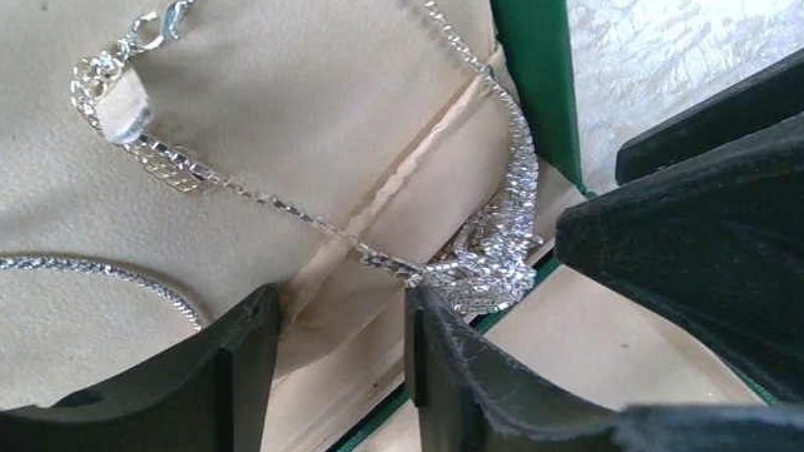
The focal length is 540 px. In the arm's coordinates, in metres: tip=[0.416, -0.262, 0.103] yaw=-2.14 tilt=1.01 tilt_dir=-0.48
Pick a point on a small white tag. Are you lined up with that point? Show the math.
Small white tag: at (123, 112)
Going straight down, the gripper lands at: (348, 298)
Gap right in the image ≈ -0.030 m
Gap up in the image ≈ 0.032 m
Image right, in the arm's axes = (cos(yaw), sin(yaw)) = (cos(-2.14), sin(-2.14)) = (-0.539, -0.842)
Image up, in the arm's axes = (-sin(yaw), cos(yaw)) = (0.842, -0.539)
Move = gap right × image right + gap up × image up = -0.030 × (-0.539, -0.842) + 0.032 × (0.842, -0.539) = (0.043, 0.008) m
New position = tip + move = (0.416, -0.262) + (0.043, 0.008) = (0.459, -0.254) m
Length of the move = √(0.043² + 0.008²) = 0.044 m
Lined up (within 0.02 m)? 0.044 ≥ 0.02, so no
